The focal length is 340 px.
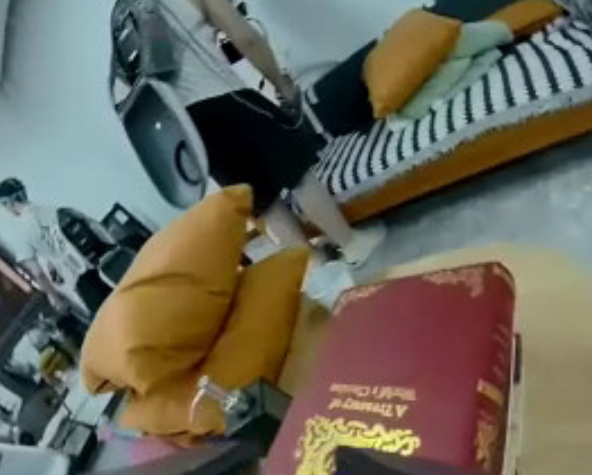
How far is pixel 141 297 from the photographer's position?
48.3 cm

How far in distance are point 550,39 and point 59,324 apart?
3.694 meters

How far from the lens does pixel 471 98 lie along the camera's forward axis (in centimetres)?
101.9

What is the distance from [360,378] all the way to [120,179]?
3228 millimetres

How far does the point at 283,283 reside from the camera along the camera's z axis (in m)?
0.638

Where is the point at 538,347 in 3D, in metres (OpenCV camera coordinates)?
(0.252, 0.106, 0.298)

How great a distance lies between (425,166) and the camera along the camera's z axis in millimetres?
1137

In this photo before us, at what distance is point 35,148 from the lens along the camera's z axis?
267.2 cm

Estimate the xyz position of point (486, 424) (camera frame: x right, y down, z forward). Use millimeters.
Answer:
(115, 108, 169)

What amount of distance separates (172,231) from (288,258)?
0.740 ft

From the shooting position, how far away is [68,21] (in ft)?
6.420

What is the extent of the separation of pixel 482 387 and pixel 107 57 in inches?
107.38

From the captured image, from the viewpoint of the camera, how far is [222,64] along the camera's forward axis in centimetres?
111.2

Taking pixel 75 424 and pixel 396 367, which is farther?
pixel 75 424

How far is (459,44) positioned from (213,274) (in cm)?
108.2

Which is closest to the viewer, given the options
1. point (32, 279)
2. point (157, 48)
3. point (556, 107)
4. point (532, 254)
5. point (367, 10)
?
point (532, 254)

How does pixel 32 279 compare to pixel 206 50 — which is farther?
pixel 32 279

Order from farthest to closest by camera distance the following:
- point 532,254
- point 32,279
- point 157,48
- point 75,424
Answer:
point 32,279
point 75,424
point 157,48
point 532,254

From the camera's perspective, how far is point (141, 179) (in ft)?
9.326

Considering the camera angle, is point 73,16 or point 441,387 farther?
point 73,16

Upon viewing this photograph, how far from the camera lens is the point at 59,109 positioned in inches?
101.86

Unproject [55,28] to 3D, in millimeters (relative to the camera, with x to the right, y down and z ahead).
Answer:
(-1692, -1545, 2012)

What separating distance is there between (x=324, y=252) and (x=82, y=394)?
2.389 m
